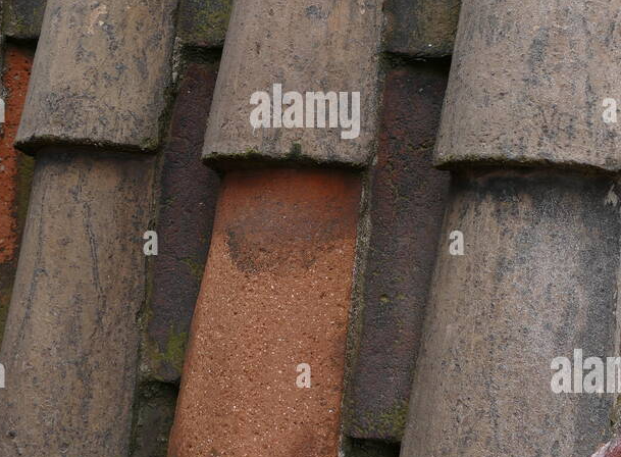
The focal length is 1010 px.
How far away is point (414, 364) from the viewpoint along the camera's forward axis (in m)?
1.20

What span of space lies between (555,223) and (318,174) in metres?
0.30

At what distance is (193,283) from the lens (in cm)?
135

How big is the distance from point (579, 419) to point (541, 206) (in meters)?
0.22

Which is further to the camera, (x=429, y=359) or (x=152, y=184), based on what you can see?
(x=152, y=184)

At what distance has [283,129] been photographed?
117 centimetres

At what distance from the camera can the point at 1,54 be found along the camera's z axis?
1515 millimetres

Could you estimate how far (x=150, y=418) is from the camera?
1.34 metres

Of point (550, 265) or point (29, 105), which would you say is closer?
point (550, 265)

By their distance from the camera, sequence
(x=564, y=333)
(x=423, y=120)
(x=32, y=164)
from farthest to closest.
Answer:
(x=32, y=164) > (x=423, y=120) > (x=564, y=333)

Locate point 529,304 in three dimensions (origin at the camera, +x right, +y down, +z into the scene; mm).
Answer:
(227, 78, 1060)

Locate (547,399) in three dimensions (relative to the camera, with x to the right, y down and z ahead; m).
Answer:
(0.24, 0.17, 1.05)

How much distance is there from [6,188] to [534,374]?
33.1 inches

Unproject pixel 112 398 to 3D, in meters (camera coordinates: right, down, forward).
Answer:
(-0.25, 0.22, 1.31)

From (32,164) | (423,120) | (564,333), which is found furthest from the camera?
(32,164)

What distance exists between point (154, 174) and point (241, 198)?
7.0 inches

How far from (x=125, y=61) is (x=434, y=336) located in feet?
1.82

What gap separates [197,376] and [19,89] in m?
0.56

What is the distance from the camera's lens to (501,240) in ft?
3.55

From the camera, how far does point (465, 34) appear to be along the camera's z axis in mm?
1143

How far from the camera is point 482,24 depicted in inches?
44.1

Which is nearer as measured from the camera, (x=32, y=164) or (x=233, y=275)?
(x=233, y=275)

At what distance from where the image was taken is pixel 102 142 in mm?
1310
